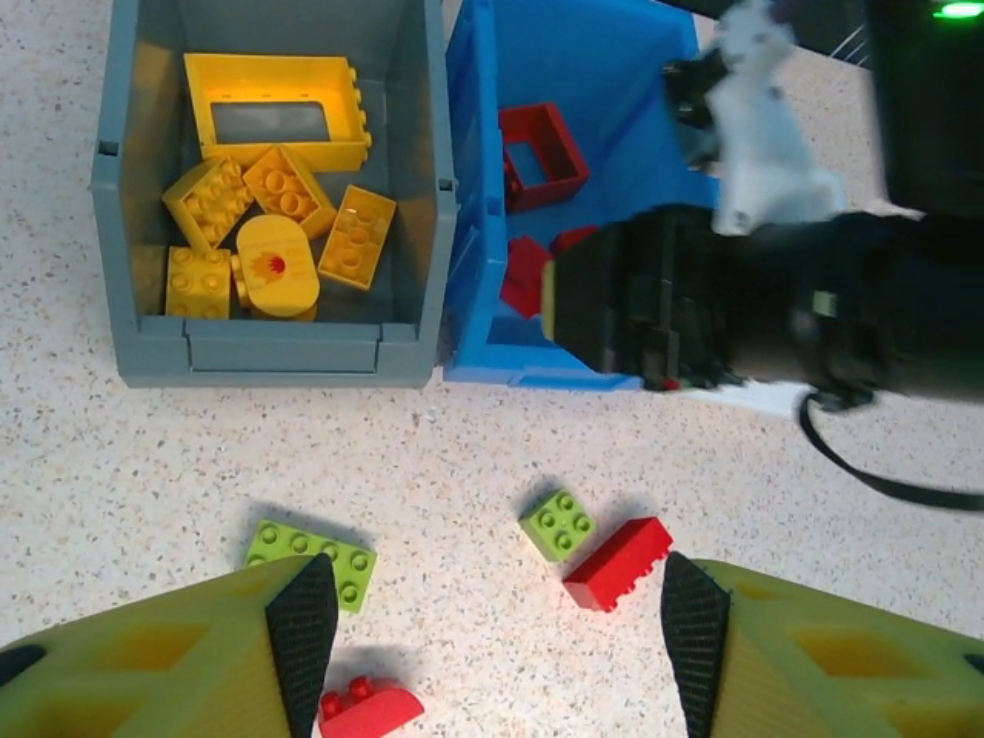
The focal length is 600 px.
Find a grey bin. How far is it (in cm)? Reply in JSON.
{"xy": [269, 351], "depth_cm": 29.8}
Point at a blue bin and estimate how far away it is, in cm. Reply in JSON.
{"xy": [469, 231], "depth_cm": 30.8}
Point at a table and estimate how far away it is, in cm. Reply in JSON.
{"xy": [838, 515], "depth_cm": 44.7}
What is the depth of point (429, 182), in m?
0.301
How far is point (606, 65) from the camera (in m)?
0.416
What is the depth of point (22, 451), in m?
0.298
